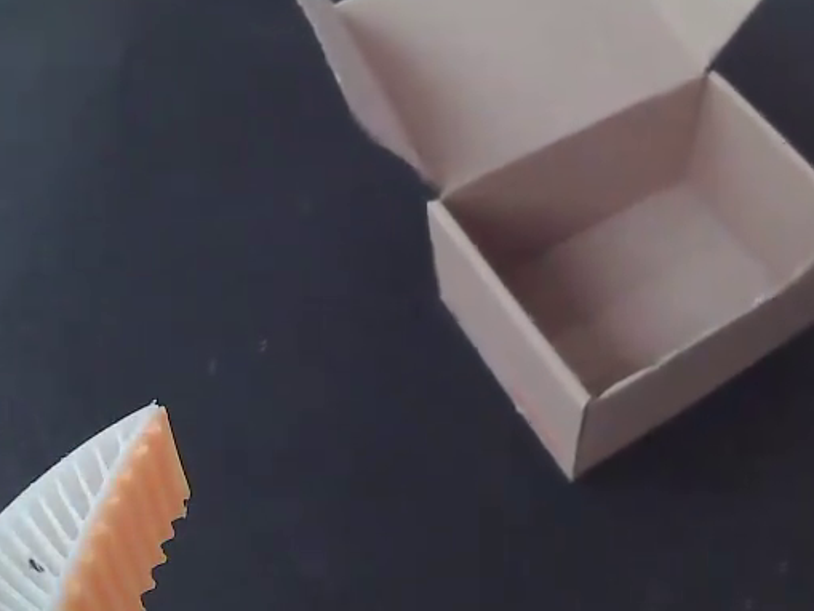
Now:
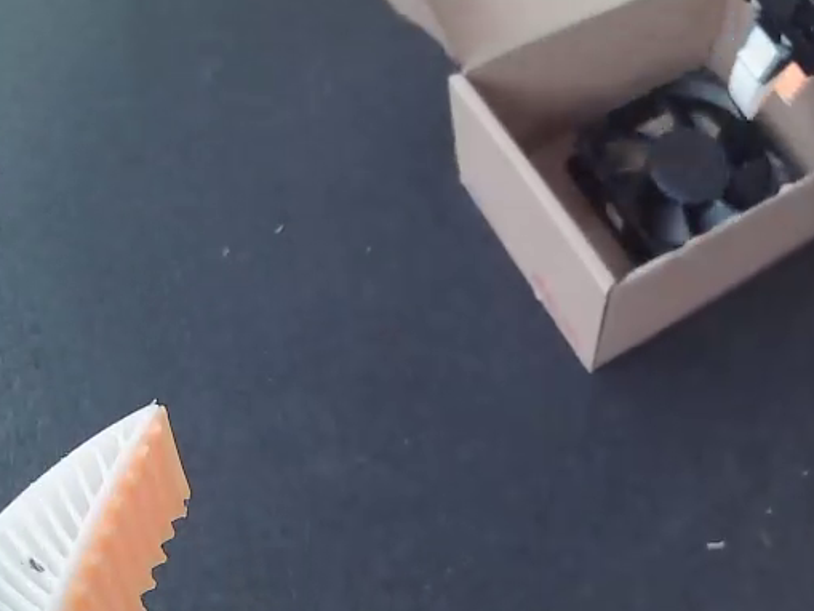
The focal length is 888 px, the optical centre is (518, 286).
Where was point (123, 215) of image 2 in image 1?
[114, 330]
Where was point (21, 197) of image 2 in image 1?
[13, 307]
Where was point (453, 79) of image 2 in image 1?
[431, 204]
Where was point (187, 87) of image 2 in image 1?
[173, 203]
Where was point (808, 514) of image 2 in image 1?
[787, 609]
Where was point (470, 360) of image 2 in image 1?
[454, 475]
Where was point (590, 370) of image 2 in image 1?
[571, 479]
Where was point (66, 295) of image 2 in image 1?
[60, 406]
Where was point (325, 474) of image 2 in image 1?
[316, 584]
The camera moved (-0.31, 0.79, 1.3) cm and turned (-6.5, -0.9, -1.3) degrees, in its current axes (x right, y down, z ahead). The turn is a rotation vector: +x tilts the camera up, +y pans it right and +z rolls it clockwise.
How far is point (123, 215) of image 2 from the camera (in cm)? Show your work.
In image 1: (114, 330)
Lens distortion: too large to triangulate
Depth by eye ≈ 46.9 cm
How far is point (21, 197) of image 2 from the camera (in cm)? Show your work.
In image 1: (13, 307)
Lens distortion: too large to triangulate
Depth by eye ≈ 47.7 cm
